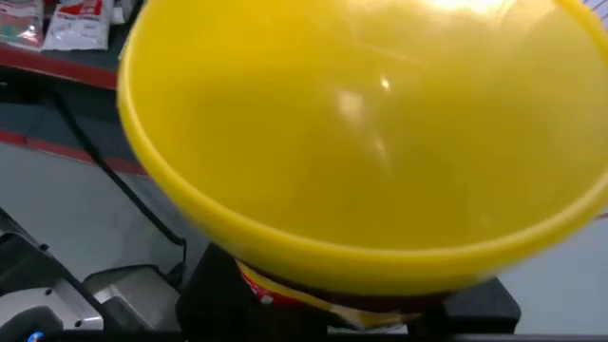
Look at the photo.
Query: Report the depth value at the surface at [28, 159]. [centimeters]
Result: 107.4
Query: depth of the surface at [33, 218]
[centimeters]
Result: 101.1
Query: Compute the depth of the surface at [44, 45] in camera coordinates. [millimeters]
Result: 652
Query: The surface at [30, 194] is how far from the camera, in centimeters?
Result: 103.6
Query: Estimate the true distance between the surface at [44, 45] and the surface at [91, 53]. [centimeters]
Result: 10.2
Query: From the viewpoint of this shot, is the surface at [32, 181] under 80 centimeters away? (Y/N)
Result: N
